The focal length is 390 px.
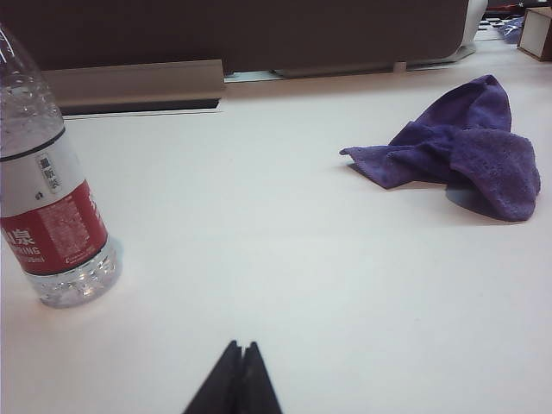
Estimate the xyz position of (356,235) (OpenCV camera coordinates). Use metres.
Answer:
(0.066, 0.026, 0.344)

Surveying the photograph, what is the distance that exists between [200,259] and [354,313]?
137mm

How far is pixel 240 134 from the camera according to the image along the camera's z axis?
0.549 m

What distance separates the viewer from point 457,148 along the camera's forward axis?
1.178 feet

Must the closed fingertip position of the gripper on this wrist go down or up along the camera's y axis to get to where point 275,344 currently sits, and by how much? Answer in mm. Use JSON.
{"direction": "down", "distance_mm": 54}

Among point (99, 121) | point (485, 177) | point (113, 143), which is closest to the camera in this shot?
point (485, 177)

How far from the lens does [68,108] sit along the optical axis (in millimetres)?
708

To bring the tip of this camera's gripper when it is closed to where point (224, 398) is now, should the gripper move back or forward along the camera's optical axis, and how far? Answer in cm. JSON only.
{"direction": "back", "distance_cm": 1.8}

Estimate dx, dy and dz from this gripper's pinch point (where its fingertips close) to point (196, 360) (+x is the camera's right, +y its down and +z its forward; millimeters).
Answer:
(-45, 62, 156)

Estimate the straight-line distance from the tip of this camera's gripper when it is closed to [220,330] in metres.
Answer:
0.184

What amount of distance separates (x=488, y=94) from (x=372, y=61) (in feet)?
0.955

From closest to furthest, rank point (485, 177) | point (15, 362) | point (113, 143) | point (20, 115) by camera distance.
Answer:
point (20, 115) < point (15, 362) < point (485, 177) < point (113, 143)

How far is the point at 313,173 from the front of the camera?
44.1 cm

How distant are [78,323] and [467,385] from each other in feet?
0.856

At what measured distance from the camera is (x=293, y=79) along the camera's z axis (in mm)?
740

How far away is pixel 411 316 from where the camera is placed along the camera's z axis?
0.267 meters

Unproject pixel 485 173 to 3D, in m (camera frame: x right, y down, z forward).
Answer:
(0.175, -0.027, 0.338)

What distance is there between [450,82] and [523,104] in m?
0.134

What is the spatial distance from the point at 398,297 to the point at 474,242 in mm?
93

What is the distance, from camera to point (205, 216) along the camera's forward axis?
38.7cm

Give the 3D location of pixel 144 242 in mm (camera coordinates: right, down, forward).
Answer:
(-125, 34, 359)

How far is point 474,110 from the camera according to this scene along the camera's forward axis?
46.5cm

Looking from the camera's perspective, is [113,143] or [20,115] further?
[113,143]

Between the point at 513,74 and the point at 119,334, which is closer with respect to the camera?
the point at 119,334

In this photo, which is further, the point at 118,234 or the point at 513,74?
the point at 513,74

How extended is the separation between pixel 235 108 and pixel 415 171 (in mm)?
339

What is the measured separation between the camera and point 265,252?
334 millimetres
